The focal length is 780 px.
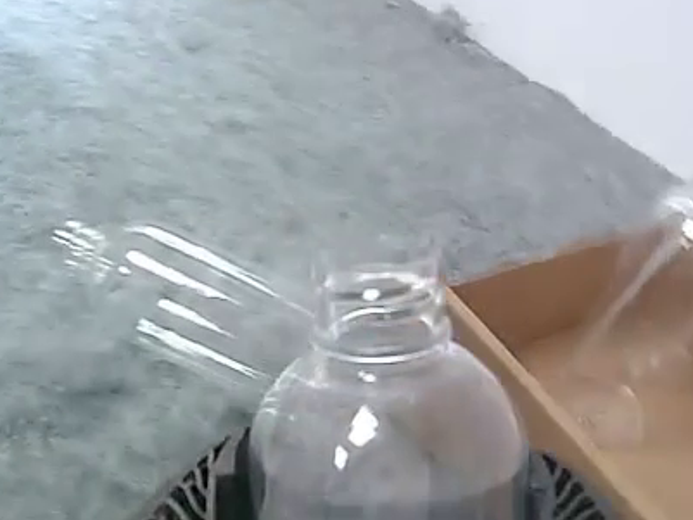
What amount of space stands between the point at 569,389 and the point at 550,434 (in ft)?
0.33

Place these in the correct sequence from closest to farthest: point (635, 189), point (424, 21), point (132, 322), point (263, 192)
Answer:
point (132, 322)
point (263, 192)
point (635, 189)
point (424, 21)

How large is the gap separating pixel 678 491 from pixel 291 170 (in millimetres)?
227

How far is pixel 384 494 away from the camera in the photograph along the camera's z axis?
0.11m

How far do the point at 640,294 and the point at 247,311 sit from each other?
14.6cm

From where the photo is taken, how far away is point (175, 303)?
29.7 centimetres

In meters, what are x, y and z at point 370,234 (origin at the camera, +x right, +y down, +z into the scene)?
(0.011, -0.012, 0.363)

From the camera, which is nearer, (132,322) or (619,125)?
(132,322)

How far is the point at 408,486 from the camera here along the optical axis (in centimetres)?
11.4

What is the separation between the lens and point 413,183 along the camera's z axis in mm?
408

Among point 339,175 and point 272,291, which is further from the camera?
point 339,175

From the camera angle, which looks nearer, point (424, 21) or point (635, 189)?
point (635, 189)

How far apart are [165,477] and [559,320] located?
0.582 feet

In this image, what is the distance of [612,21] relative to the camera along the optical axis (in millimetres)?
504

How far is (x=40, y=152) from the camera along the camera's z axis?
352mm

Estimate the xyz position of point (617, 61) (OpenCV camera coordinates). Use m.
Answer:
(0.178, -0.130, 0.508)

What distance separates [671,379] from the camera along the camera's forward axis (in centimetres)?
32.8

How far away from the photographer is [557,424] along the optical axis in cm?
21.3

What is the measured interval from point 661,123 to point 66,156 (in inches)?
14.00

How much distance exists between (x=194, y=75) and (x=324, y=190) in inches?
4.54

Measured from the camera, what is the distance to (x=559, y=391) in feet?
1.01

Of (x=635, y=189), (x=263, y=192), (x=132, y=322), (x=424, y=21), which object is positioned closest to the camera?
(x=132, y=322)

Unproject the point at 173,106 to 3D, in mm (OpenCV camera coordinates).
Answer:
(-87, -77, 408)
